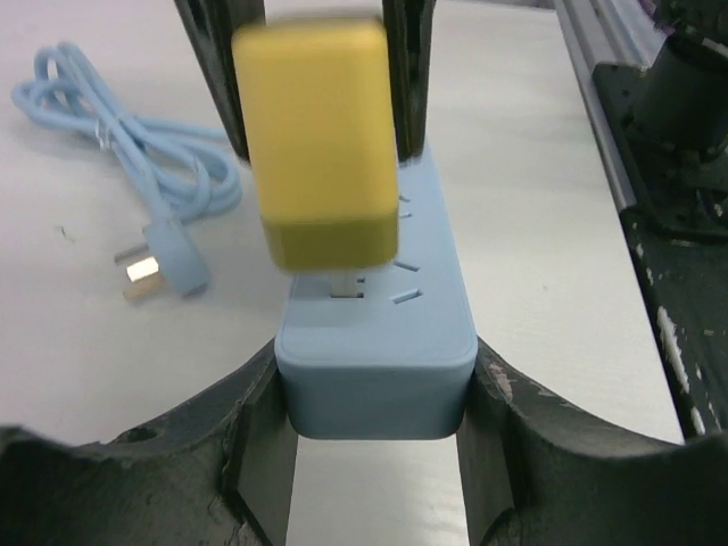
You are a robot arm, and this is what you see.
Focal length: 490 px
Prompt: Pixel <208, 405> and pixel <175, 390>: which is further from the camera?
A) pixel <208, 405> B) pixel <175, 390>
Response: B) pixel <175, 390>

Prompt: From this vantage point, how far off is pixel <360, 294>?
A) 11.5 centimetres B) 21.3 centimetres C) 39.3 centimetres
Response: A) 11.5 centimetres

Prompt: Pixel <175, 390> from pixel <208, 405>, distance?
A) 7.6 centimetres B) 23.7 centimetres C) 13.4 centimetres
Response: C) 13.4 centimetres

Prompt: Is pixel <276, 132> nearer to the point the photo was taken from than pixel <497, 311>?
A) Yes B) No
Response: A) Yes

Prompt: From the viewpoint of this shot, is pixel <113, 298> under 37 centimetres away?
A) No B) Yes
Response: B) Yes

